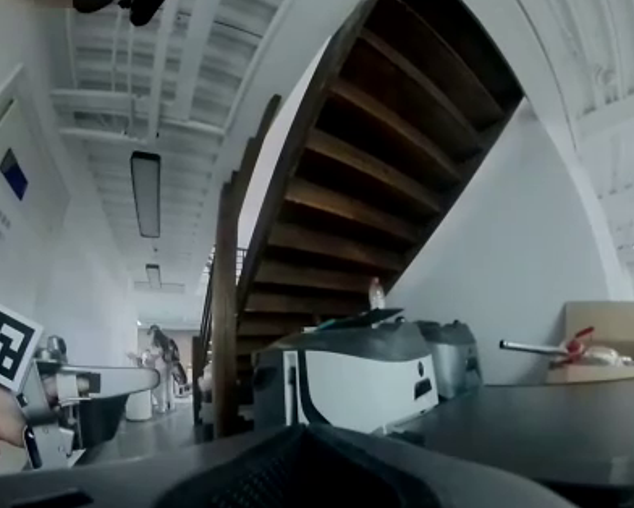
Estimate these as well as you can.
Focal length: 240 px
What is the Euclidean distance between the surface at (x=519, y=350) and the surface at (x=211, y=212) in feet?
9.7 ft.
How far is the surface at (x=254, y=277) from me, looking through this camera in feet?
5.0 ft.
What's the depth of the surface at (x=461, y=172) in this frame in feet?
5.6 ft.
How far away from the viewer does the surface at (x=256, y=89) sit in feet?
4.2 ft.
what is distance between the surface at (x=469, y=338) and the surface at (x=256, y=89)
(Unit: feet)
6.2 ft.
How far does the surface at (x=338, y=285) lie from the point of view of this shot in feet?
6.1 ft.
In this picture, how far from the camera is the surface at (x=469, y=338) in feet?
4.1 ft.
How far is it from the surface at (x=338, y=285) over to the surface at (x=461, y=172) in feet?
4.2 ft.
